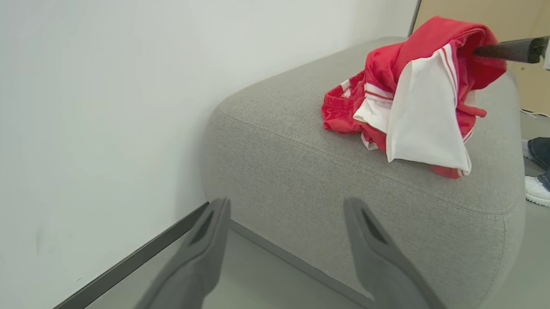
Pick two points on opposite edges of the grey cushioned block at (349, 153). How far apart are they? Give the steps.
Physical size ≈ 49.9 cm
Edge pixels: (218, 107), (524, 216)
Apparent size = √((524 − 218)² + (216 − 107)²) = 325 px
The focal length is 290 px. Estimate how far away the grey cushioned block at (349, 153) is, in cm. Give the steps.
Depth = focal length × physical size ÷ apparent size = 290 × 49.9 ÷ 325 = 44.5 cm
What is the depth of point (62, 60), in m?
0.34
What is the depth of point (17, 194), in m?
0.36
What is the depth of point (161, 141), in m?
0.52
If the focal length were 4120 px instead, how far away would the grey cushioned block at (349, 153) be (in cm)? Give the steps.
Depth = focal length × physical size ÷ apparent size = 4120 × 49.9 ÷ 325 = 632.6 cm
